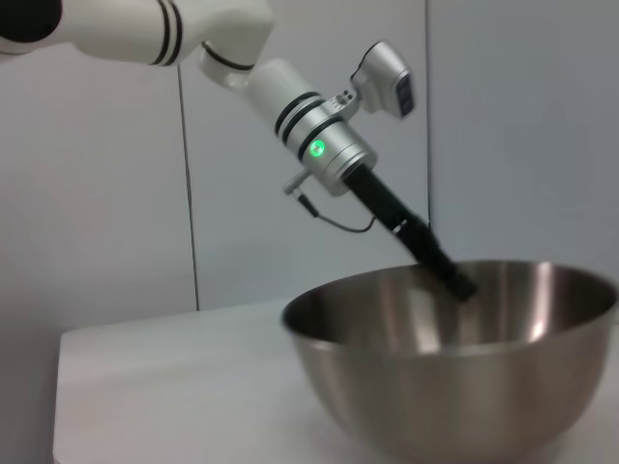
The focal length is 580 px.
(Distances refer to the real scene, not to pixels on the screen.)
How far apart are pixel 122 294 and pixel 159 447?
1.386ft

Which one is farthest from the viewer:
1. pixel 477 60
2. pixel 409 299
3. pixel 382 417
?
pixel 477 60

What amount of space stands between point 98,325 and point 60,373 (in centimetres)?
19.6

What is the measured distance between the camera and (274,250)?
35.33 inches

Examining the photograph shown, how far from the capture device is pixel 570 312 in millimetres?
438

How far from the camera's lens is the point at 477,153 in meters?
0.867

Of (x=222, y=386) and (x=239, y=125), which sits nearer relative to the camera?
(x=222, y=386)

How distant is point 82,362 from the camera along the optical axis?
2.141 feet

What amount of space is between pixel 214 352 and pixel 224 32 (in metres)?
0.346

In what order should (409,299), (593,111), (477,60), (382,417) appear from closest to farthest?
1. (382,417)
2. (409,299)
3. (593,111)
4. (477,60)

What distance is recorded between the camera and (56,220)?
0.777 meters

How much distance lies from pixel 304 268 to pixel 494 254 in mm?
288

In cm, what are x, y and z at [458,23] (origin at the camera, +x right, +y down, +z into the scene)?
(21.0, -30.8, 86.7)

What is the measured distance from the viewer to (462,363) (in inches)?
12.45

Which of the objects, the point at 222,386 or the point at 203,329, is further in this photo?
the point at 203,329

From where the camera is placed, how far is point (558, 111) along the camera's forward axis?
71.9 centimetres

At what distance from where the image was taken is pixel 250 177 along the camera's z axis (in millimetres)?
869

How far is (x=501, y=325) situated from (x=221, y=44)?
1.117ft

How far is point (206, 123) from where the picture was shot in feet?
2.741

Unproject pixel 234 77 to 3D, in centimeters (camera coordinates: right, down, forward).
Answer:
(-7.6, -14.5, 54.7)

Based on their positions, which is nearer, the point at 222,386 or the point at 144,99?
the point at 222,386

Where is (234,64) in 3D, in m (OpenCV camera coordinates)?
(-0.075, -0.155, 0.538)

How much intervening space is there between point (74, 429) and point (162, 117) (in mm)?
465
